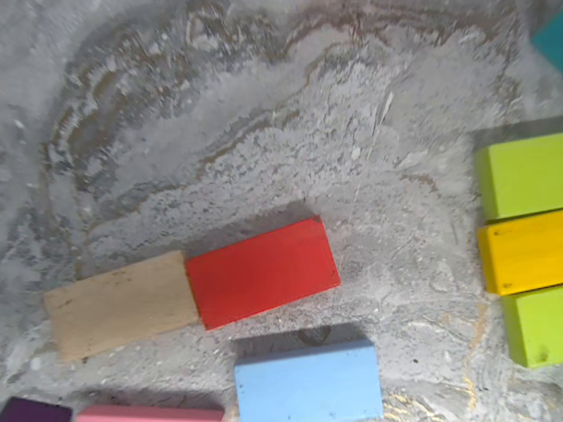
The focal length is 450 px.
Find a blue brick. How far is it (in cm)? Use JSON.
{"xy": [320, 385], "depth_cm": 19.1}
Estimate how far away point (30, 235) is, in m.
0.20
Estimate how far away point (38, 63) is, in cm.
20.3
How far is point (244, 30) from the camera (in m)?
0.20
